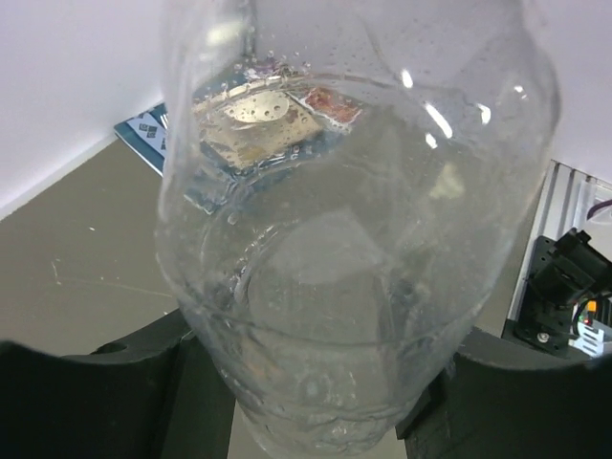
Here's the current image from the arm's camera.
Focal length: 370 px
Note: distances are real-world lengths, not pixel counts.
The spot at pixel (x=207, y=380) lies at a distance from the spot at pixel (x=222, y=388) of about 1.7 cm.
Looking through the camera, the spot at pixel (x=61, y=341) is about 45.5 cm away.
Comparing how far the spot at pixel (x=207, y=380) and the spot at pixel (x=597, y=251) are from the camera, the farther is the spot at pixel (x=597, y=251).
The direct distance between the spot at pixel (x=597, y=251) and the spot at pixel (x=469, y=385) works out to 49.1 cm.
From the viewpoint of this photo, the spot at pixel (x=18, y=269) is 50.5 cm away.
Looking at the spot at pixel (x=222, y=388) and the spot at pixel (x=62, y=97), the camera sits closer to the spot at pixel (x=222, y=388).
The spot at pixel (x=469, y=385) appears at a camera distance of 6.1 cm.
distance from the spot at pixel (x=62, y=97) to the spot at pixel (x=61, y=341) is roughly 38.0 cm
